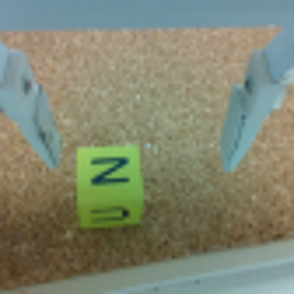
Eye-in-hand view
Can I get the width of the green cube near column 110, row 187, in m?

Close to 0.033 meters.

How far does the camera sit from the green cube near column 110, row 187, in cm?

About 19.6 centimeters.

